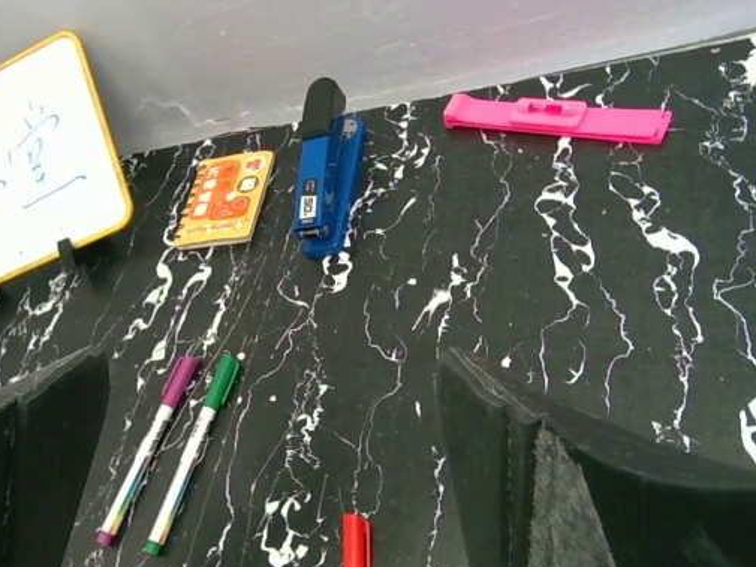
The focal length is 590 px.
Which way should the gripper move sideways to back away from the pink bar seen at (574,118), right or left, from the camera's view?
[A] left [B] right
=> A
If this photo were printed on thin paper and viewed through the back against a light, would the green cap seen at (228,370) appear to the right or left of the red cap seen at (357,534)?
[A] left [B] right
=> B
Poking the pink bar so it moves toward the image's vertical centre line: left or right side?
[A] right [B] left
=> A
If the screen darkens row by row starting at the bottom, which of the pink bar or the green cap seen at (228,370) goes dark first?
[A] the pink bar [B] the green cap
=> B
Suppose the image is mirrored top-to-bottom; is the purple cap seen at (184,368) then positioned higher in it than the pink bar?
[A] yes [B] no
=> A
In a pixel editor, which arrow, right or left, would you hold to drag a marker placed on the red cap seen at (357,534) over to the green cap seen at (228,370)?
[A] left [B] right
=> A
